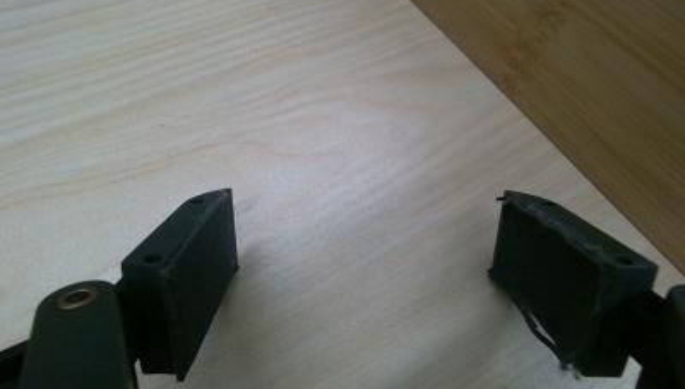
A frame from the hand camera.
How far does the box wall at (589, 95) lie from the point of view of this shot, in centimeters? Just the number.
10.6
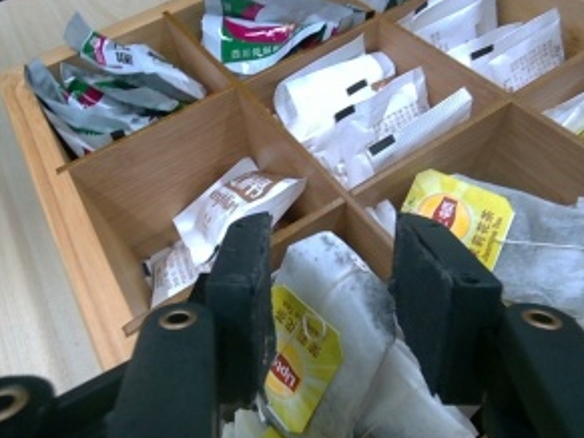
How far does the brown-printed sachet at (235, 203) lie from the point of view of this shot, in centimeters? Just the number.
15.6
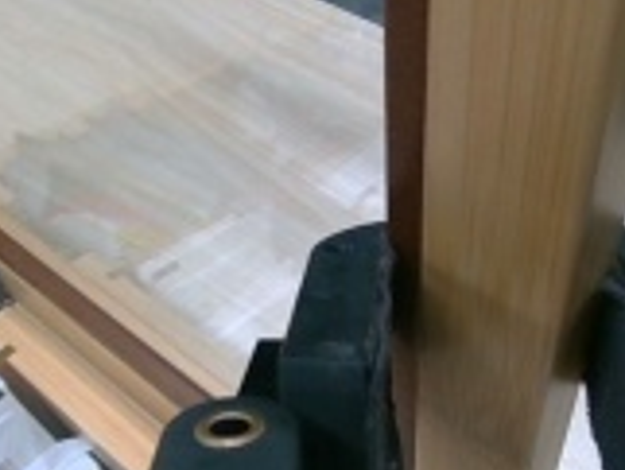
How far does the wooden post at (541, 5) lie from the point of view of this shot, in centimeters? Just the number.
6.3
